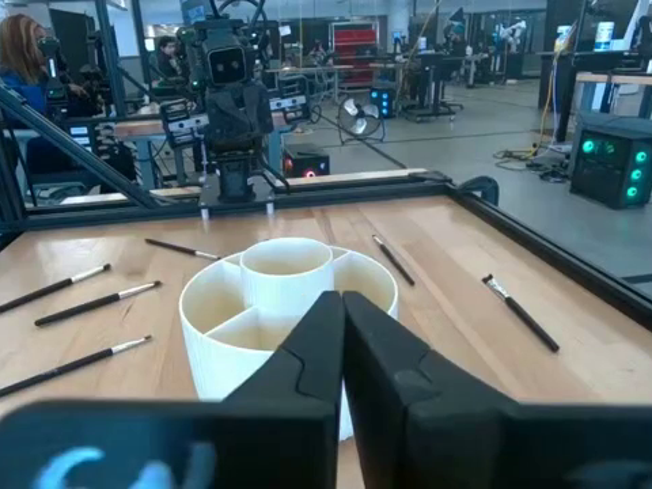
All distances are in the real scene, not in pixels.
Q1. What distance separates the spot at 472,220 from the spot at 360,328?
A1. It comes to 59.4 cm.

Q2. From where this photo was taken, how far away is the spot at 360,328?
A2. Its depth is about 8.5 cm.

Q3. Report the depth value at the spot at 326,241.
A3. It's roughly 59.5 cm from the lens.

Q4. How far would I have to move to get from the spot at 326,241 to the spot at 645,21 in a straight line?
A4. Somewhere around 359.2 cm.

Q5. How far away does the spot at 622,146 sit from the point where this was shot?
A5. About 290.8 cm from the camera.

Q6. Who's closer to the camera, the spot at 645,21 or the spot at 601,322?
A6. The spot at 601,322 is in front.

